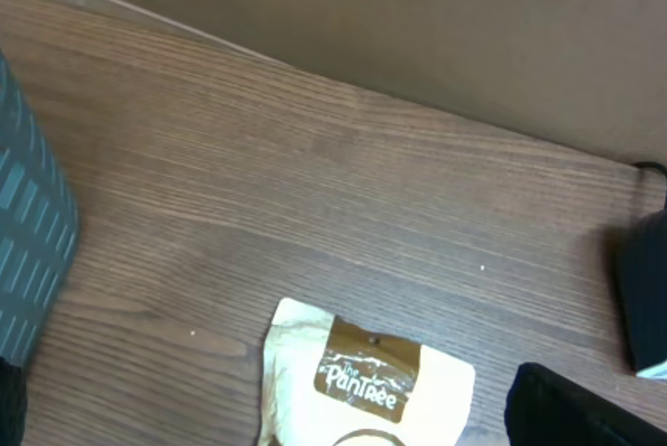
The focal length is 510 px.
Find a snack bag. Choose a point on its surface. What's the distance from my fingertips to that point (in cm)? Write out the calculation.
Where the fingertips would meet: at (255, 386), depth ~ 9.5 cm
Snack bag: at (368, 393), depth ~ 35.7 cm
Forward = object depth - fingertip depth = 35.7 - 9.5 = 26.2 cm
Right of the fingertips ~ 7.7 cm
Down from the fingertips ~ 9.8 cm
Distance = sqrt(forward**2 + right**2 + down**2) = sqrt(26.2**2 + 7.7**2 + 9.8**2) = 29.0 cm
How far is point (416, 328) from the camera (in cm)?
39.4
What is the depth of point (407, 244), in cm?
41.9
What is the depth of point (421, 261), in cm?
41.4
